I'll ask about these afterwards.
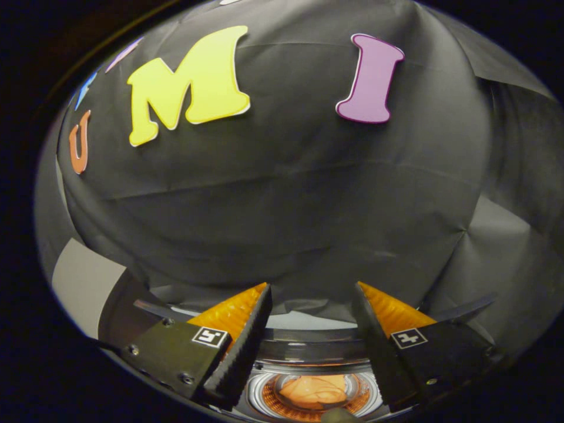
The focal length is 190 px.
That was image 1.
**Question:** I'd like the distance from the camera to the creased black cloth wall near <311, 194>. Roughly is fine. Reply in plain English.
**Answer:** Around 0.47 m.

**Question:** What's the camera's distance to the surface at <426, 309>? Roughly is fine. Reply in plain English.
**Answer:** Somewhere near 0.47 m.

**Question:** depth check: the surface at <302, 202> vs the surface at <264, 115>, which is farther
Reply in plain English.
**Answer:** The surface at <302, 202> is deeper.

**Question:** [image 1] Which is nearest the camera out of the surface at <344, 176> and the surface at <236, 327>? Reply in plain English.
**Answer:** The surface at <236, 327>, by the look of it.

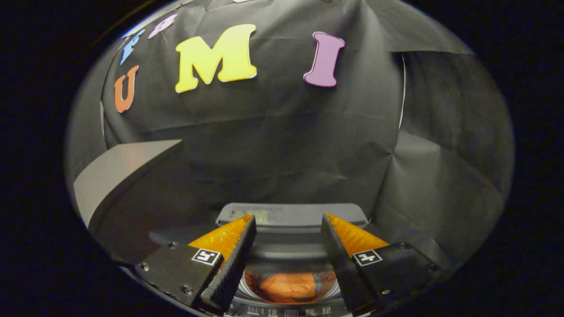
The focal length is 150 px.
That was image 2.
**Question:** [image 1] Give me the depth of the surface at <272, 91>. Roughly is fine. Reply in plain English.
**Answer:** 0.31 m from the camera.

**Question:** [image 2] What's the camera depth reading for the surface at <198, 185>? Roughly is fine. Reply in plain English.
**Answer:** Looks like 0.76 m.

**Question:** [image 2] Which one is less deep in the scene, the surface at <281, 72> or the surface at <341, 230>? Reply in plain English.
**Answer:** The surface at <341, 230> is closest.

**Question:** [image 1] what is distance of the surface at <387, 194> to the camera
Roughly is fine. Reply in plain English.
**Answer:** That's 0.44 m.

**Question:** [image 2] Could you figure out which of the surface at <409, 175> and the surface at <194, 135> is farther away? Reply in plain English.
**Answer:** That would be the surface at <194, 135>.

